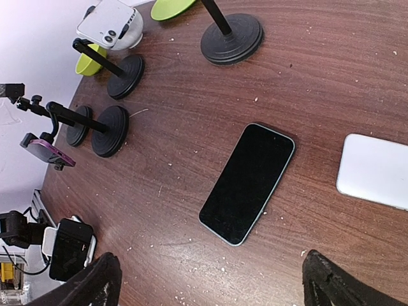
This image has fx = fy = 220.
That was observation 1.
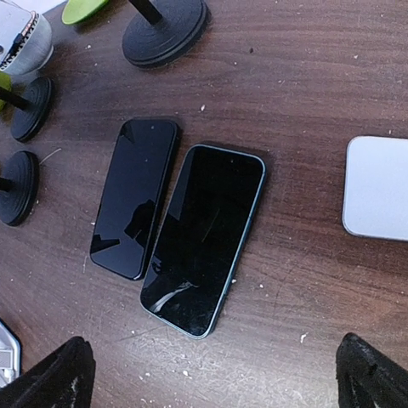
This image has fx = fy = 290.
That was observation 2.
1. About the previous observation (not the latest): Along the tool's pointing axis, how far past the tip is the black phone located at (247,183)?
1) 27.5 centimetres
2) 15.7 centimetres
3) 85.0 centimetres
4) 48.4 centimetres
2)
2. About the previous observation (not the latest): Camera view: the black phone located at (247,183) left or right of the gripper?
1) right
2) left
1)
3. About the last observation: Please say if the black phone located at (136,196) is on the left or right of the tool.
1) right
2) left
2)
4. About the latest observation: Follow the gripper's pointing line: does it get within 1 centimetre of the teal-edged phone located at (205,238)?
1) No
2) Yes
1)
